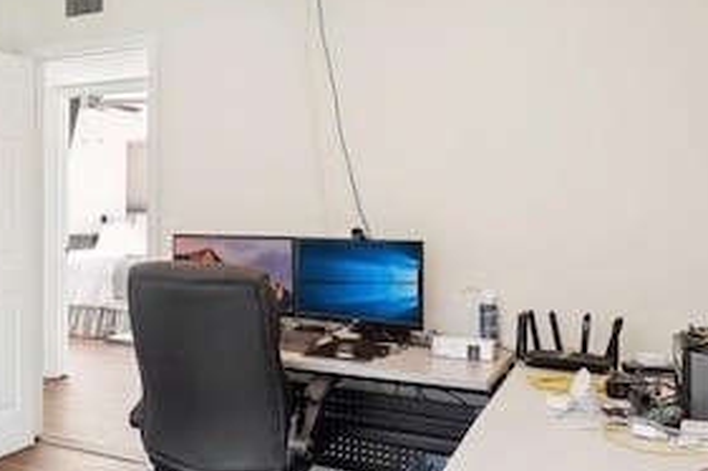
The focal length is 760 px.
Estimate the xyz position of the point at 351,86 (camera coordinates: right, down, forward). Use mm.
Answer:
(-26, -637, 3283)

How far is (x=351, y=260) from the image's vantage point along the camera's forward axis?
10.1ft

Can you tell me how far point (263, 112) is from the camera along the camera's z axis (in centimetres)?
343

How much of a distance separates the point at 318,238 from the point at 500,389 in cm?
109

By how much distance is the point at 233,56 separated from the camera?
11.4 ft

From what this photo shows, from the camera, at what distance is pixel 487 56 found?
3.10 m

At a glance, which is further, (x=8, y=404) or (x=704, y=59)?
(x=8, y=404)

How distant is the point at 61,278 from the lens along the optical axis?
5228mm

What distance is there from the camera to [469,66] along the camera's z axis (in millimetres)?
3127

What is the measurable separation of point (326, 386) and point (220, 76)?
1.59 meters

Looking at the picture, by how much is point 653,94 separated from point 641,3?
0.33 m

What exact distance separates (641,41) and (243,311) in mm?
1728

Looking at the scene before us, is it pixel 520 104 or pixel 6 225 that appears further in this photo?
pixel 6 225

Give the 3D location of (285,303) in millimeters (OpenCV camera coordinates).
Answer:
(-295, 279, 3175)

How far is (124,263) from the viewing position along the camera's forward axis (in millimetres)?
6464

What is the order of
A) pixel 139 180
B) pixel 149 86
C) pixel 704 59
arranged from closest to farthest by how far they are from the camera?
pixel 704 59 → pixel 149 86 → pixel 139 180

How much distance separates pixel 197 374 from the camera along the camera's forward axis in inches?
95.8

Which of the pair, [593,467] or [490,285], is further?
[490,285]

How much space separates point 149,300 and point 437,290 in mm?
1246

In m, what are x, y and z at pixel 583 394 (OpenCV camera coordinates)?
(0.57, 0.41, 2.15)

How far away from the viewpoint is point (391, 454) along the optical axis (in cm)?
304

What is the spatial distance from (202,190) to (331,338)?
1.00m

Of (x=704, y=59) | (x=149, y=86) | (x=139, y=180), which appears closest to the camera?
(x=704, y=59)
